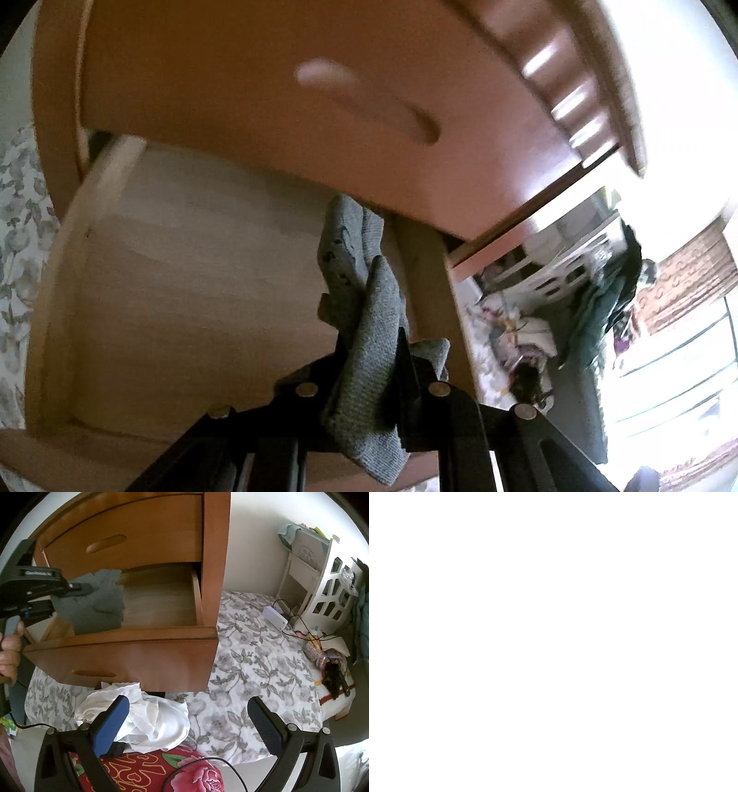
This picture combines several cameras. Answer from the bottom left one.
Comparing the floral sheet at 253,665 with the spot at 199,660, the nearer to the camera is the spot at 199,660.
The depth of the open drawer at 161,602 is 32.1 centimetres.
Of the red flowered pillow at 161,769 and the brown wooden cabinet at 216,561, the one sitting further away is the brown wooden cabinet.
